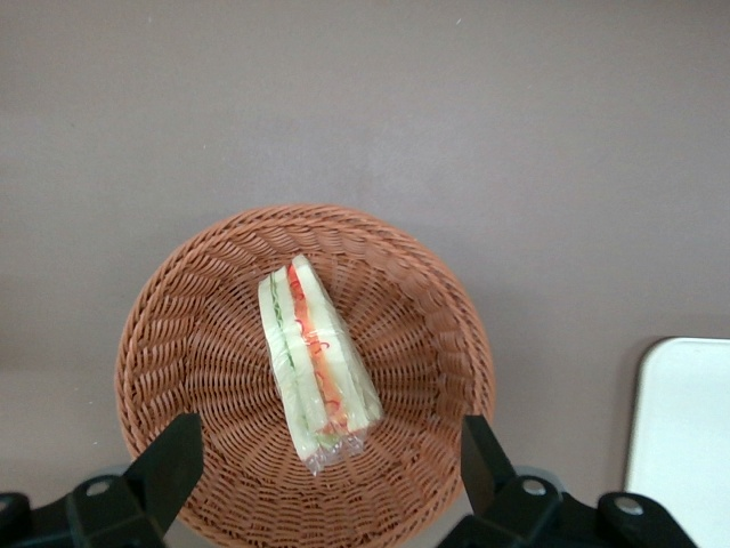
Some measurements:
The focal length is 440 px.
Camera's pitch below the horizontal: 84°
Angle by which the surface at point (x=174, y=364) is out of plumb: 29°
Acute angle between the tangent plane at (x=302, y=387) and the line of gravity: 45°
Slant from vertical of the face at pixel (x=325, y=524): 36°
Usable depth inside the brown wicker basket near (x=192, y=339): 45 millimeters
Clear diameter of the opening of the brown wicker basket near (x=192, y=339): 261 millimeters
